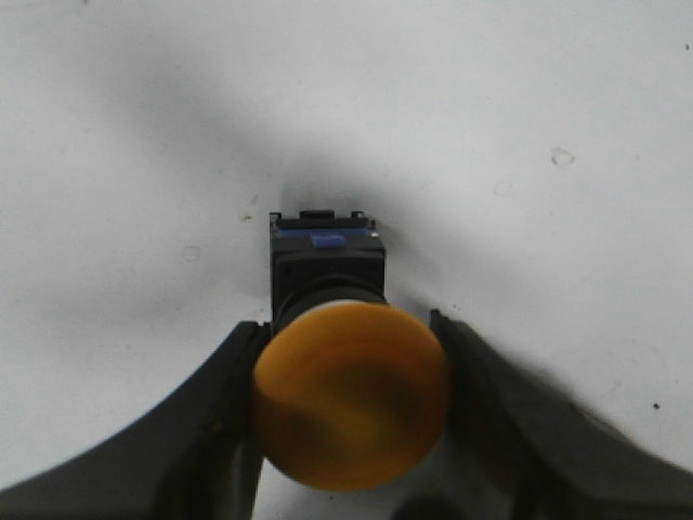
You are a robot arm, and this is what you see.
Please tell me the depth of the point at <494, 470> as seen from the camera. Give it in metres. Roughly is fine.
0.08
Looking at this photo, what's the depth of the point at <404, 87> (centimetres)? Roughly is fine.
16
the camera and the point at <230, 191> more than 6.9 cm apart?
yes
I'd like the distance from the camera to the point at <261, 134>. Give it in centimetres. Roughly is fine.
16
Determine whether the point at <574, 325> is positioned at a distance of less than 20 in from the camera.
yes
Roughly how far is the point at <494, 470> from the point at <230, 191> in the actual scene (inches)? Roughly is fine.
4
